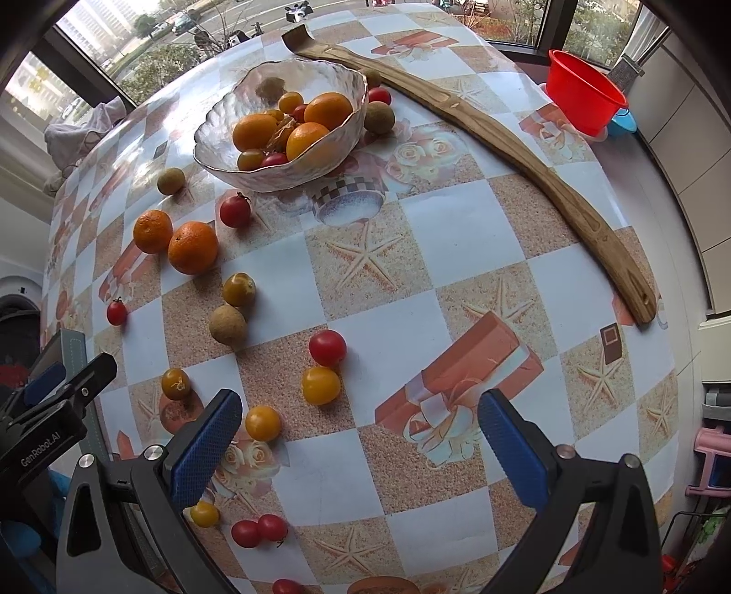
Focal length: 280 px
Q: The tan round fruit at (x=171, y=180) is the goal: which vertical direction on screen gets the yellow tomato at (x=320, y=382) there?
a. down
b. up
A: b.
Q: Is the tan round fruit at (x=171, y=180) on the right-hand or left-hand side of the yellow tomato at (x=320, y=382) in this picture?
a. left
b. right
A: a.
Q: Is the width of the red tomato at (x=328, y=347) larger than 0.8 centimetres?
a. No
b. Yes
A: b.
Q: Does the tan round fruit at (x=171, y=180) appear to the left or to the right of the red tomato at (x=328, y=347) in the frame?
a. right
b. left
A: b.
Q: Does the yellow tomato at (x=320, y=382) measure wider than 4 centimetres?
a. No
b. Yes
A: a.
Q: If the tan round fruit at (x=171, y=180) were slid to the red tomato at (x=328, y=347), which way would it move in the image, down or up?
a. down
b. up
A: a.
